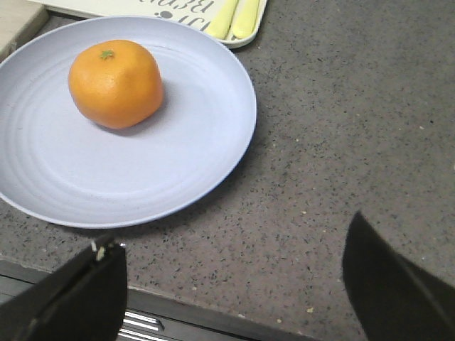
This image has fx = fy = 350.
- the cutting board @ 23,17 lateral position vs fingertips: left by 21 centimetres
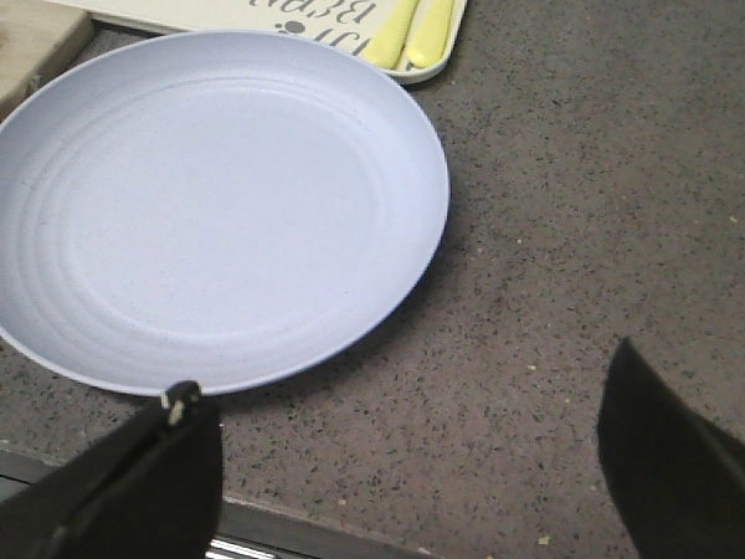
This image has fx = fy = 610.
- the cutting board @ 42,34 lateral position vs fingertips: left by 21 centimetres
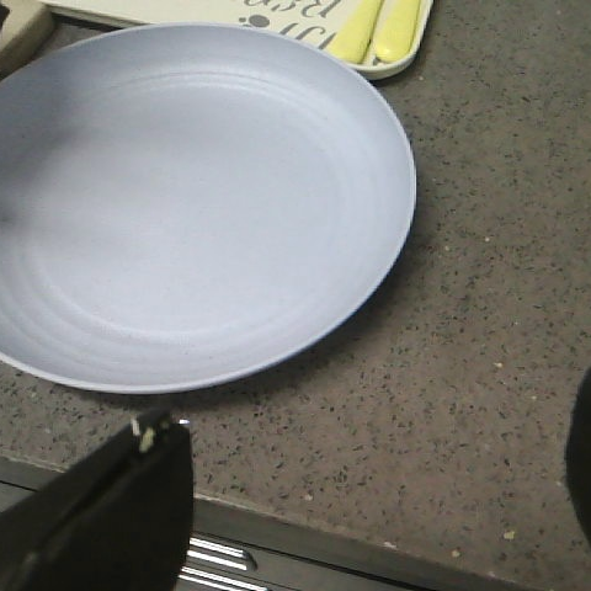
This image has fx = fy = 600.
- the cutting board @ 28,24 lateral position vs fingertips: left by 20 centimetres
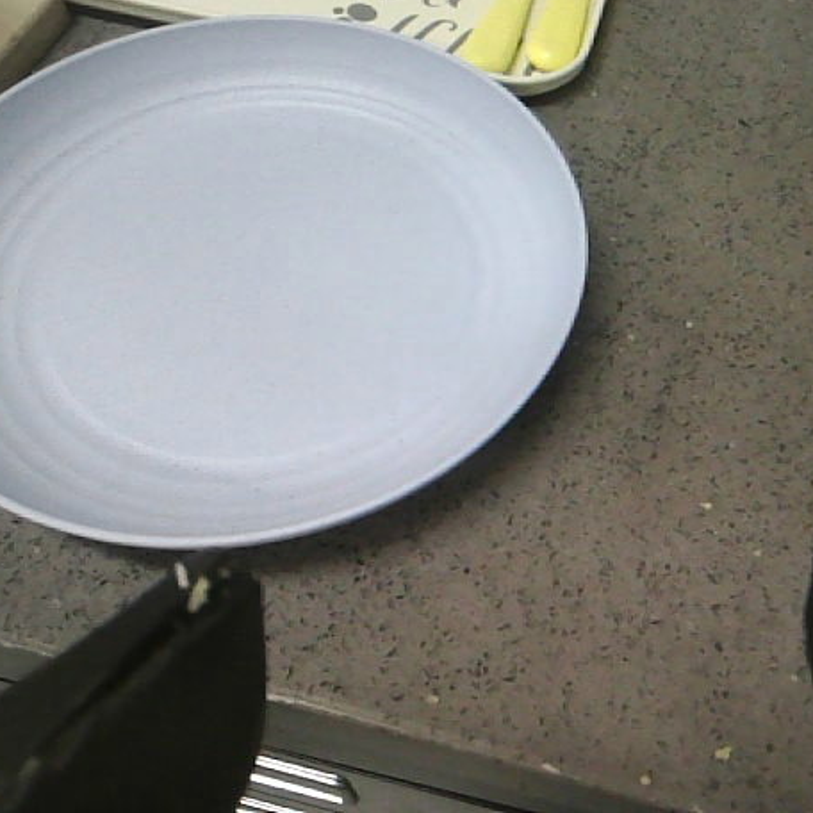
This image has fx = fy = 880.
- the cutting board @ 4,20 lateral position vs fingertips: left by 21 centimetres
